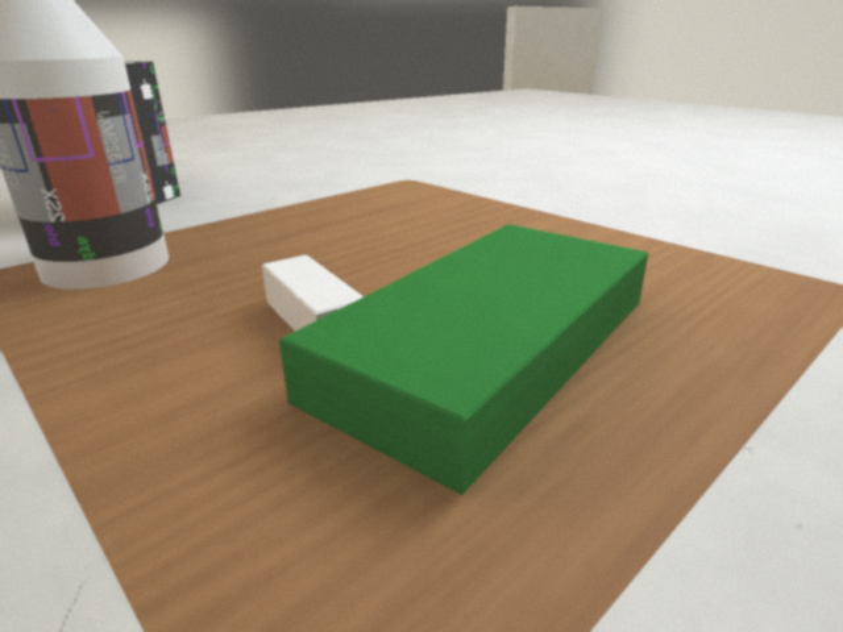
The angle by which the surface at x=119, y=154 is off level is 90 degrees.
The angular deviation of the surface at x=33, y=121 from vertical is 0 degrees.
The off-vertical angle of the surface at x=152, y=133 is 0 degrees.
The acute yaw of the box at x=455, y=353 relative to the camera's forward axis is 37 degrees.
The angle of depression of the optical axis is 27 degrees.
